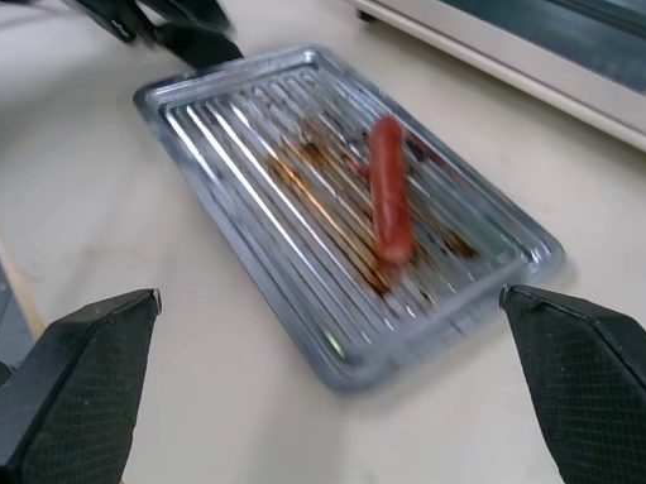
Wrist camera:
[INFO] lens-to-surface at (427, 205) distance: 270 mm
[INFO] estimated depth of the surface at (353, 205): 266 mm
[INFO] closer one (the surface at (578, 449), the surface at (460, 321)): the surface at (578, 449)
[INFO] depth to the surface at (486, 216): 264 mm
[INFO] 3D dist the surface at (127, 396) to the surface at (427, 205): 213 mm
